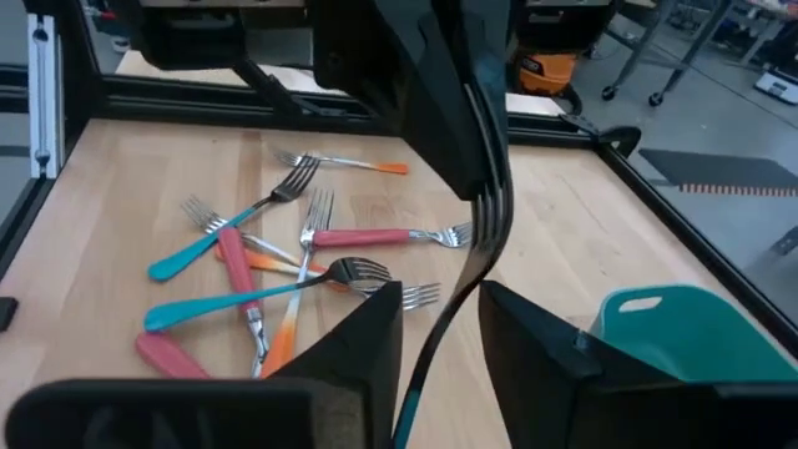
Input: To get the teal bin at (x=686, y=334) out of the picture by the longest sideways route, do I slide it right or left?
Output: left
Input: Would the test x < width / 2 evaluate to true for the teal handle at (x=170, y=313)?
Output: yes
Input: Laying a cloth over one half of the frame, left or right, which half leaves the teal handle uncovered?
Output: right
